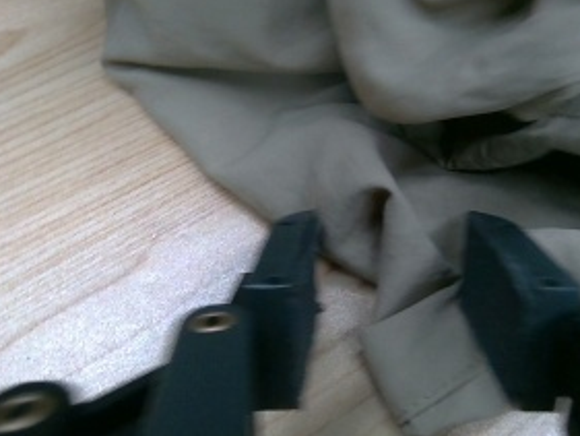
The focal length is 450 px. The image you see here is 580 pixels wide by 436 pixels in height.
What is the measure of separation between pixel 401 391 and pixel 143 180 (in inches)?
3.47

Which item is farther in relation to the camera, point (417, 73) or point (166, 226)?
point (166, 226)

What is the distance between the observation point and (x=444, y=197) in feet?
0.331

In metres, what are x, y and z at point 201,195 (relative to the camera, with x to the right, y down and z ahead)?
(-0.023, -0.006, 0.124)

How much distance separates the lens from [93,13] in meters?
0.160

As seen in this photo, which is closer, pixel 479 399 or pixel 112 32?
pixel 479 399

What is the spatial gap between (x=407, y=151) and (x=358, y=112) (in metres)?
0.016

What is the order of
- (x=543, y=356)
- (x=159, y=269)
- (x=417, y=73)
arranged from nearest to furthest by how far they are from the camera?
(x=543, y=356) → (x=417, y=73) → (x=159, y=269)

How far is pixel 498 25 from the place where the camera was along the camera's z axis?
80mm

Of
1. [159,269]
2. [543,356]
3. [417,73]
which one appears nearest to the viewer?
[543,356]

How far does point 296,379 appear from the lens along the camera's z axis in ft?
0.240

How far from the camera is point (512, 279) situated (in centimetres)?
6.9

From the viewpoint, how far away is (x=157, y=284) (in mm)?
116

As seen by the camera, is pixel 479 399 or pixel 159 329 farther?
pixel 159 329

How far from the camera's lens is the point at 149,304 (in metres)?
0.114

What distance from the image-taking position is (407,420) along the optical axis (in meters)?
0.084

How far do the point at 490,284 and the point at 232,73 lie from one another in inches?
3.25

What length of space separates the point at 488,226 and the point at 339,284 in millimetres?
34

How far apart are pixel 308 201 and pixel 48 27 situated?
0.115 m

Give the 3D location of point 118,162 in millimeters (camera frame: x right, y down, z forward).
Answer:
(-47, -16, 133)

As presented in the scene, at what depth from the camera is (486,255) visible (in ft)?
0.261

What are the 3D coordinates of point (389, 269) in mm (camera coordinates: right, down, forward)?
(21, 11, 92)
